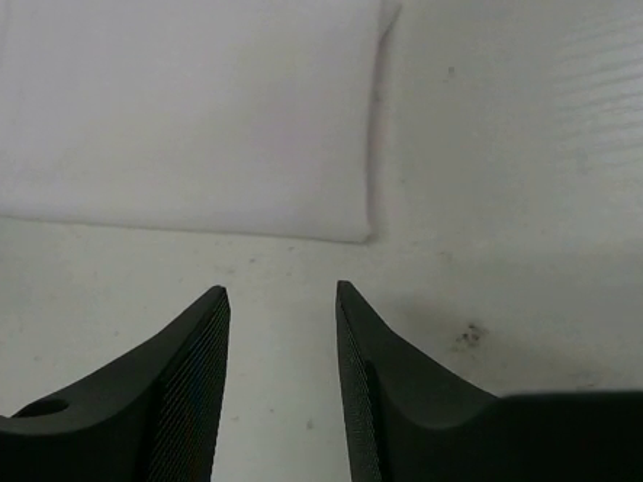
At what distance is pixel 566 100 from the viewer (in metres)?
0.155

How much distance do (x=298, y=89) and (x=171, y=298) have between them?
0.344 feet

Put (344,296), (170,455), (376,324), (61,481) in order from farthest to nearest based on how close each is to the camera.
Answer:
(344,296) → (376,324) → (170,455) → (61,481)

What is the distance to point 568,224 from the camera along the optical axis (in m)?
0.157

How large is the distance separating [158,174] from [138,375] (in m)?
0.168

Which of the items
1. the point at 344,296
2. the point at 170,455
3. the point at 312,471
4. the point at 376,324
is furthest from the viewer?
the point at 312,471

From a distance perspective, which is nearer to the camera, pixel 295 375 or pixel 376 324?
pixel 376 324

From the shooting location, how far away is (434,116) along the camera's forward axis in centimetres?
17.5

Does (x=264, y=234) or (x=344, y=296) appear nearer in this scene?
(x=344, y=296)

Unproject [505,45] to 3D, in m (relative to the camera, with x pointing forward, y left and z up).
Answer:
(0.163, -0.053, 0.056)

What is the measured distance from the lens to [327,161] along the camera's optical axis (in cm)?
19.7

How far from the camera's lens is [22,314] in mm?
312

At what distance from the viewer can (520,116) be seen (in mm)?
162

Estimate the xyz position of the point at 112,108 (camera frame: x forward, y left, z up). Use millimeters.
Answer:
(259, 97, 62)

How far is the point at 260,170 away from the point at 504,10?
0.325ft

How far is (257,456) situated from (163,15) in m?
0.186

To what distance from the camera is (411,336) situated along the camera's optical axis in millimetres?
184

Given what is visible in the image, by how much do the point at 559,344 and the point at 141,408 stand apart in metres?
0.123

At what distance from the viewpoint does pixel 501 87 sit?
0.164 metres

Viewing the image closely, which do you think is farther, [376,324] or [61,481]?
[376,324]

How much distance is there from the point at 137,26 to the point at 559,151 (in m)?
0.187

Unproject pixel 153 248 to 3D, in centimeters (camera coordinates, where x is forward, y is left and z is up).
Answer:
(24.9, 7.4, -0.3)

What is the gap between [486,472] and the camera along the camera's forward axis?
42 mm
